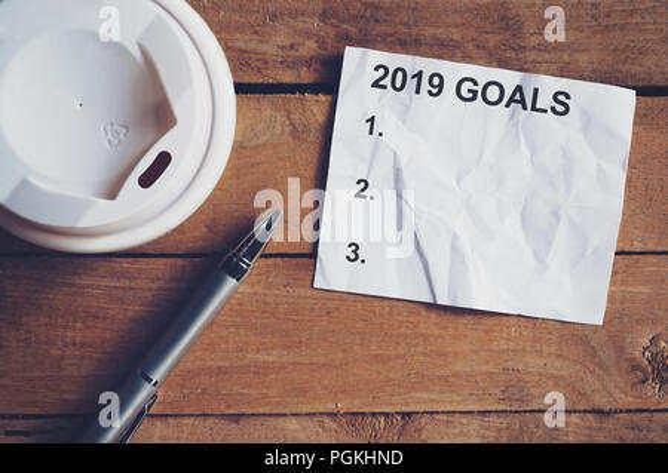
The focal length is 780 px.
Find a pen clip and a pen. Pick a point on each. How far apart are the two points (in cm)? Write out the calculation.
Pen clip: at (138, 420), depth ≈ 28.9 cm
Pen: at (178, 338), depth ≈ 28.2 cm
Difference in the image plane ≈ 3.5 cm
Depth difference = 28.9 − 28.2 = 0.7 cm
Straight-line distance = √(difference in the image plane² + depth difference²) = √(3.5² + 0.7²) = 3.6 cm
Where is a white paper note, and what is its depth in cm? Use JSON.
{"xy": [475, 187], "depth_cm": 29.5}
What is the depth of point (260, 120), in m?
0.293
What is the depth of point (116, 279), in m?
0.293
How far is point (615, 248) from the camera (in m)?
0.299
